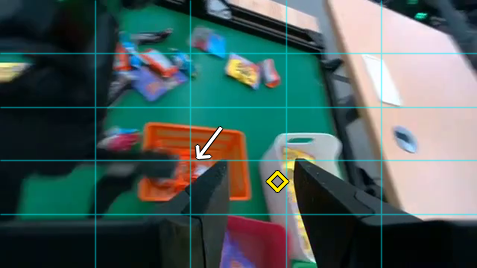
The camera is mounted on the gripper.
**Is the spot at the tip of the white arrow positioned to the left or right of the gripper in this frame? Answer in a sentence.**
To reach the spot at the tip of the white arrow, the hand has to go left.

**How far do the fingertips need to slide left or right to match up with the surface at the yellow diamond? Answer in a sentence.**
The horizontal offset in the image from the tool tip to the surface at the yellow diamond is 2.0 in to the right.

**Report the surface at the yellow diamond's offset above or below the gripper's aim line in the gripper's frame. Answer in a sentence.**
To bring the jaws onto the surface at the yellow diamond vertically in the wrist view, the gripper should travel 5.9 in down.

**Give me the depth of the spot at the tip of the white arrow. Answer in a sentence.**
In camera coordinates, the spot at the tip of the white arrow has a depth of 16.0 in.

